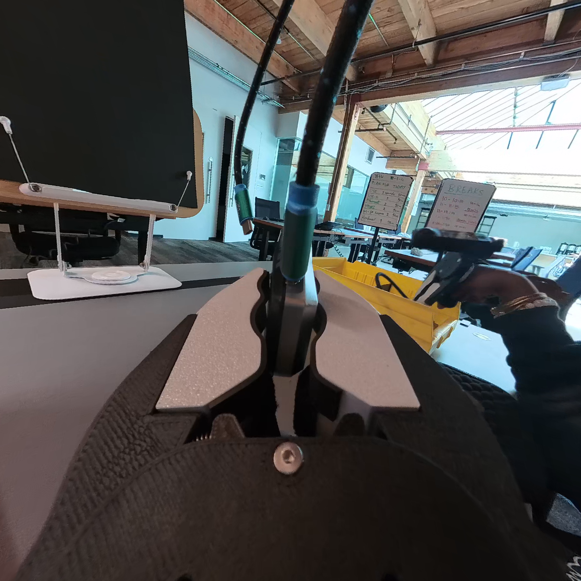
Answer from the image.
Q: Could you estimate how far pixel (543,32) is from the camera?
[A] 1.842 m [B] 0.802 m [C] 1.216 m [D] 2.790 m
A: D
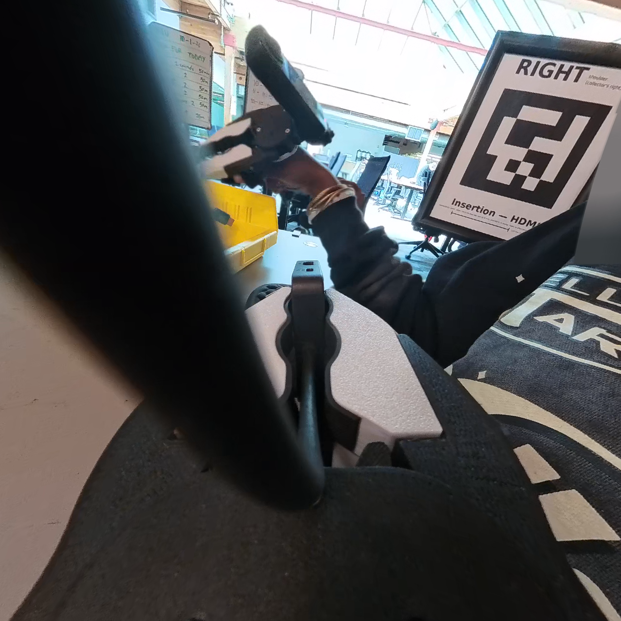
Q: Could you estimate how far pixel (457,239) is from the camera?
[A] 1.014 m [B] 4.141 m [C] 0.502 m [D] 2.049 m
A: C
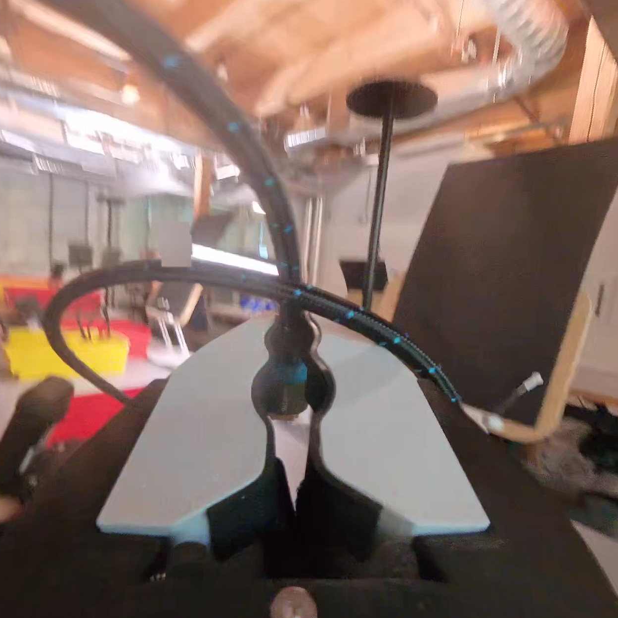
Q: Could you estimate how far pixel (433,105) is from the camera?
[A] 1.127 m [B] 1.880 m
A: B
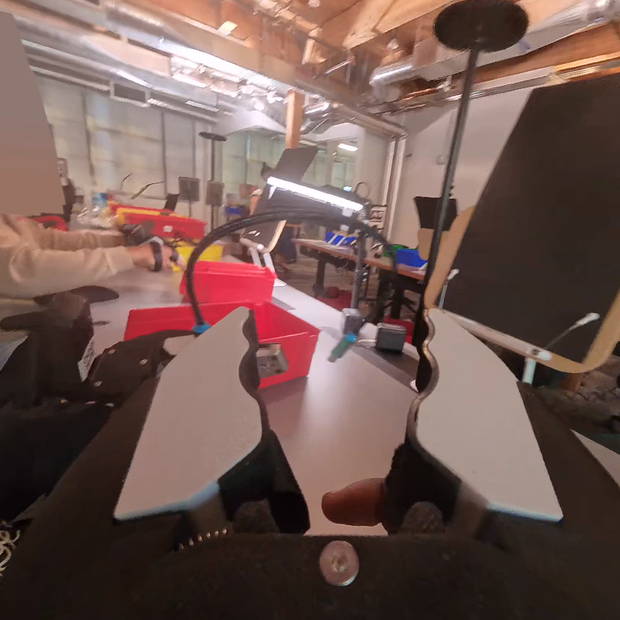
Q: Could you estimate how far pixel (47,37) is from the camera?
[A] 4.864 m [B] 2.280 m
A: A
